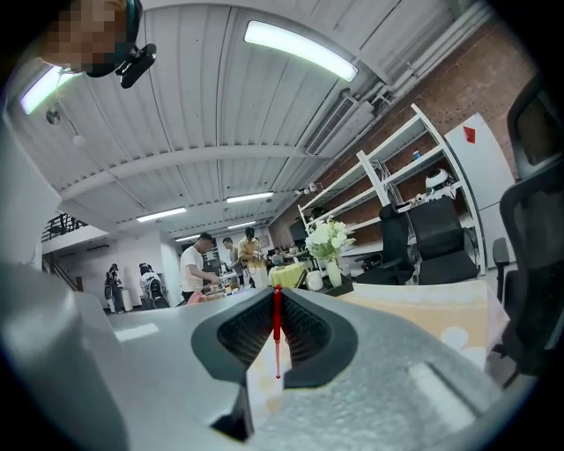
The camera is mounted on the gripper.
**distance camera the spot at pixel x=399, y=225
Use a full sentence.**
In camera coordinates, the spot at pixel x=399, y=225 has a depth of 1.10 metres.

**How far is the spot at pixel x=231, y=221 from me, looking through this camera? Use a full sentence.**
The camera depth at the spot at pixel x=231, y=221 is 5.05 metres.

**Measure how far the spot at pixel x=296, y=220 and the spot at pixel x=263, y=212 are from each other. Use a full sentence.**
The vector from the spot at pixel x=296, y=220 to the spot at pixel x=263, y=212 has a length of 1.79 metres.

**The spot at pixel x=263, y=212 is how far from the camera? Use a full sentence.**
From where the picture was taken, the spot at pixel x=263, y=212 is about 5.37 metres away.

